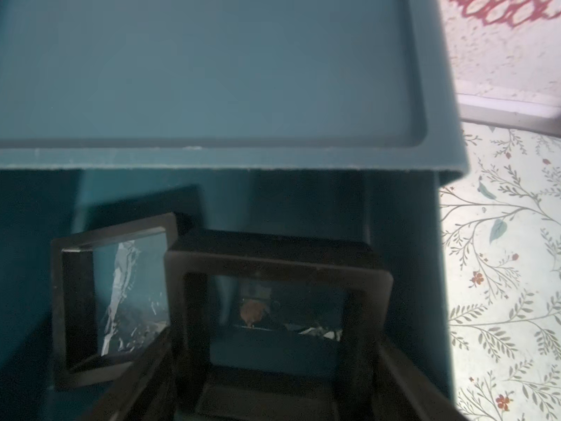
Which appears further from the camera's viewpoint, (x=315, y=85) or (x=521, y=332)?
(x=521, y=332)

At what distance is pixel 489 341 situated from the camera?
268mm

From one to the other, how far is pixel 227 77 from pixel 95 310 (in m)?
0.141

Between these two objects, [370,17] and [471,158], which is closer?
[370,17]

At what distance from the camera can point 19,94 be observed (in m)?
0.081

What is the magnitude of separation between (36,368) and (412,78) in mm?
211

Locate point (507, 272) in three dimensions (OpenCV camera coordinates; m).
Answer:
(0.258, 0.065, 0.283)

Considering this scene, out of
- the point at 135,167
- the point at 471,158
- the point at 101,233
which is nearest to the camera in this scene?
the point at 135,167

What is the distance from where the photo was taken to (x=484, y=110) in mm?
328

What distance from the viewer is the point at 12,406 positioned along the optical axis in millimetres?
109

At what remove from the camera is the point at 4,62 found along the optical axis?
85 millimetres

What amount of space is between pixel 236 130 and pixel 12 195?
117 mm

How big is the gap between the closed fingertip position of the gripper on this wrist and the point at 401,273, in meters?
0.059

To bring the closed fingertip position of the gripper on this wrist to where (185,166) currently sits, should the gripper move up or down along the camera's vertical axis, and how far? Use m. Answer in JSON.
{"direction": "up", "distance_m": 0.061}

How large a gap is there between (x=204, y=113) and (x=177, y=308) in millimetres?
61

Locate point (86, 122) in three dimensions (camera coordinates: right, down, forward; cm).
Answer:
(-6.7, -2.8, 7.7)

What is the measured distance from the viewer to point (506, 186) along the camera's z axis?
0.303 metres

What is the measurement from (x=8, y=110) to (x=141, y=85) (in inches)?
1.98

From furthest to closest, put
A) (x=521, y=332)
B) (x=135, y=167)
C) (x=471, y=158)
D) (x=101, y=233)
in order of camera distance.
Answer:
(x=471, y=158)
(x=521, y=332)
(x=101, y=233)
(x=135, y=167)

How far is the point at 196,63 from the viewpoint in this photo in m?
0.081

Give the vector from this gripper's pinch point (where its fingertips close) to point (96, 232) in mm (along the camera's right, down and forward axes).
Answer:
(-97, -38, 28)

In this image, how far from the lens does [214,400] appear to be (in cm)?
9.4

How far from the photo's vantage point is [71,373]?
11.0 cm

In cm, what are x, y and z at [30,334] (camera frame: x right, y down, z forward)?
(-12.8, 5.9, 11.5)

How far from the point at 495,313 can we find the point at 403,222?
0.276 meters

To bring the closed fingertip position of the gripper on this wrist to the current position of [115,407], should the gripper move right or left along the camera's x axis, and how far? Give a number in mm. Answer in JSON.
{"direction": "left", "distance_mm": 32}
